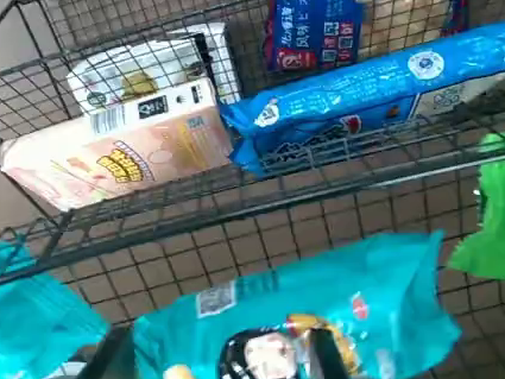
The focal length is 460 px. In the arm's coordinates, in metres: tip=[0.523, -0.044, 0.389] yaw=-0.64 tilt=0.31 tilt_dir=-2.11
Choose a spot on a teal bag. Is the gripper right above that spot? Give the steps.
Teal bag: at (284, 353)
Going straight down, the gripper lands at: (225, 325)
Error right in the image ≈ 0.021 m
Error up in the image ≈ -0.004 m
Image right, in the arm's axes = (cos(yaw), sin(yaw)) = (cos(-0.64), sin(-0.64)) = (0.802, -0.597)
Image up, in the arm's axes = (-sin(yaw), cos(yaw)) = (0.597, 0.802)
Move = error right * image right + error up * image up = 0.021 * (0.802, -0.597) + (-0.004) * (0.597, 0.802) = (0.014, -0.016) m
Target = tip + move = (0.523, -0.044) + (0.014, -0.016) = (0.537, -0.060) m
Distance to move = sqrt(0.014^2 + (-0.016)^2) = 0.021 m
Lined up (within 0.02 m)? 0.021 >= 0.02, so no
